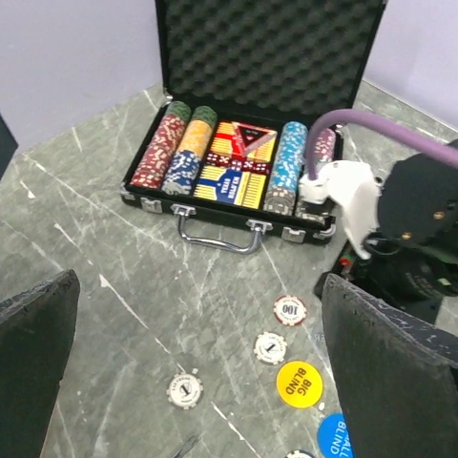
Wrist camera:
width of the yellow disc in scene: 4.9 cm.
